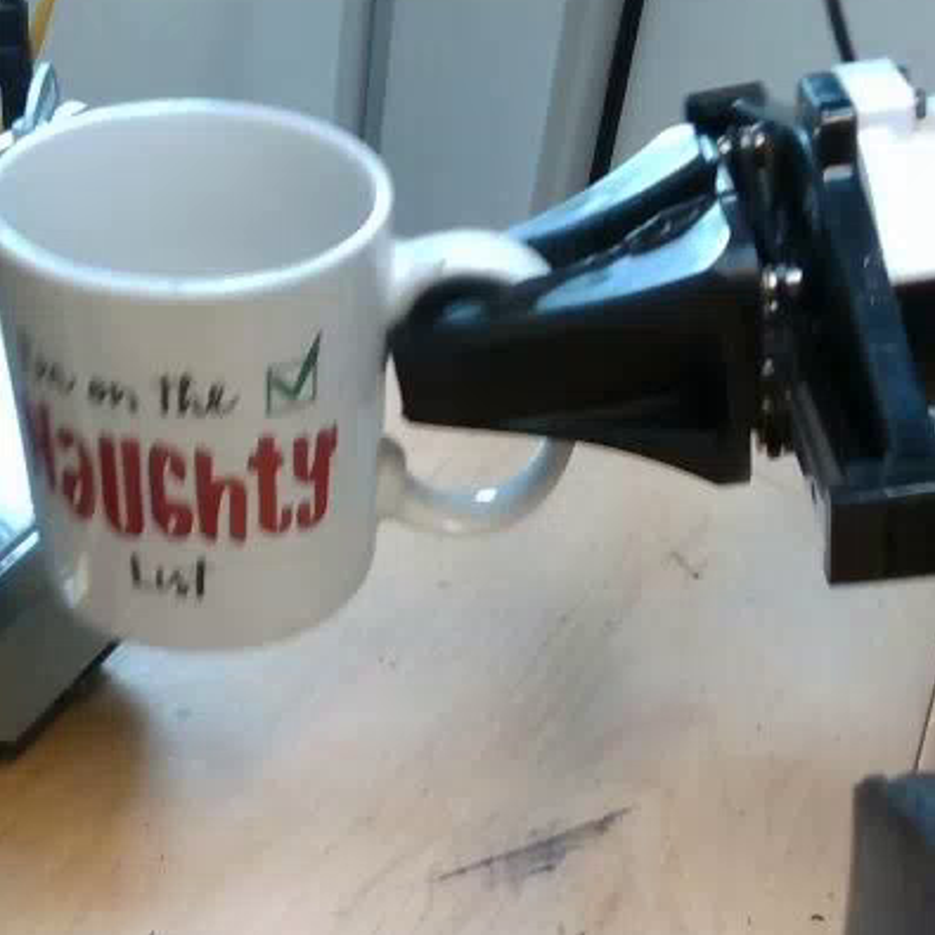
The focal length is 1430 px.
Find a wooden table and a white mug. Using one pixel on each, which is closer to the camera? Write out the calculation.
Wooden table: at (526, 770), depth ≈ 44.3 cm
White mug: at (195, 368), depth ≈ 26.1 cm
Comparison: 26.1 < 44.3
Closer: white mug
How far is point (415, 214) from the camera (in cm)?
153.9
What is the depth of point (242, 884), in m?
0.398
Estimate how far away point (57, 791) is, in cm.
41.8
